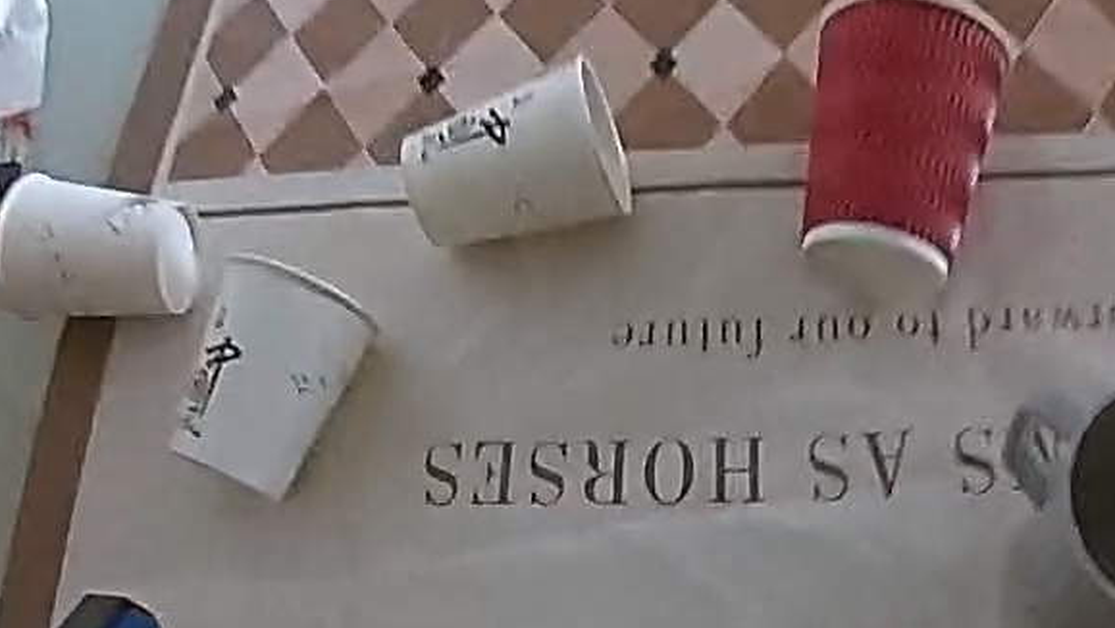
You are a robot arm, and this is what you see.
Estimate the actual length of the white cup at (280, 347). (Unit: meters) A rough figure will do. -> 0.09m.
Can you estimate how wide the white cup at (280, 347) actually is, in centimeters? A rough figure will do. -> 6cm.
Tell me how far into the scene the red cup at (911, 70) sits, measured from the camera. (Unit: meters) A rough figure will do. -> 0.47m.
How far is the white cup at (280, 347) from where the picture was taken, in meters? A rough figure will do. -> 0.46m.
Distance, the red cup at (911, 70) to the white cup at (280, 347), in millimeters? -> 281mm.
